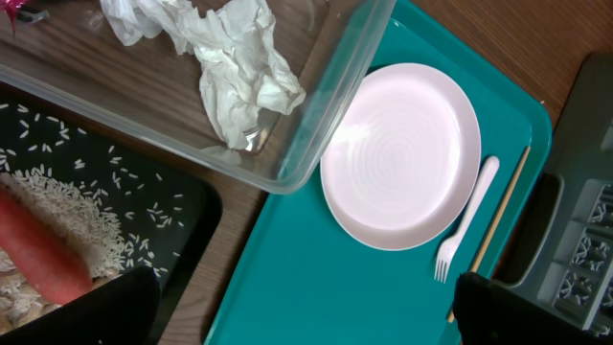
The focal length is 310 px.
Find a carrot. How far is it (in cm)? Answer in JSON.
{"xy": [52, 266], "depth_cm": 22.5}
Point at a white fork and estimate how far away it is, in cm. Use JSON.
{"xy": [450, 244], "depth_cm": 36.3}
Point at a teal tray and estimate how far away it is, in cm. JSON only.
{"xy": [322, 290], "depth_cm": 32.8}
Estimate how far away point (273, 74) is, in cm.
24.3
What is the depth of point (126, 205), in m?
0.251
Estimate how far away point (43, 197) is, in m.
0.232
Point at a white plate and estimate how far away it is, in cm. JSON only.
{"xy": [400, 158], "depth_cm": 32.7}
